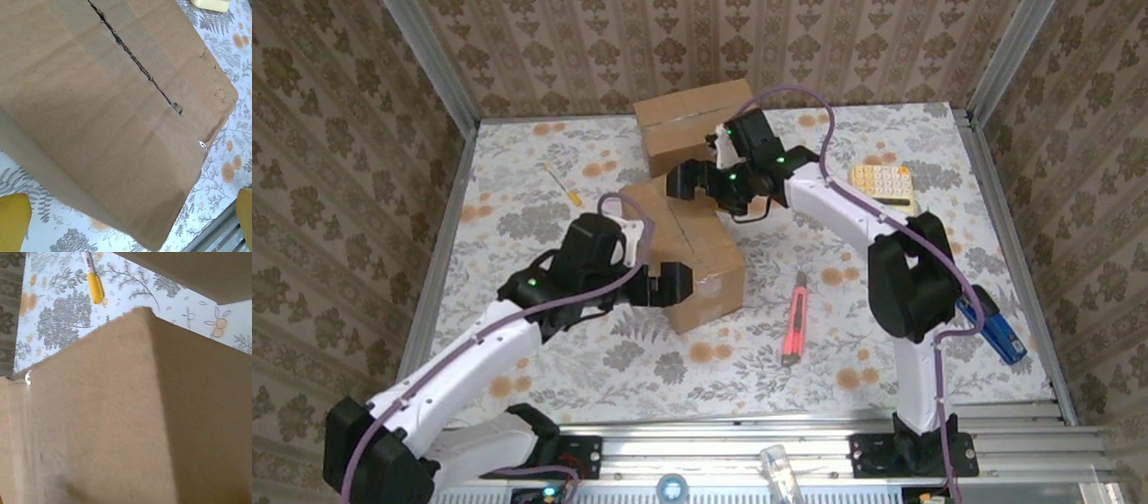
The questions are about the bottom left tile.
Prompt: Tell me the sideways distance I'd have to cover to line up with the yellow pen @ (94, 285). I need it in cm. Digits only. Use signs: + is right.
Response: -4.5

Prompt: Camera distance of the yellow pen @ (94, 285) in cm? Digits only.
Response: 33.6

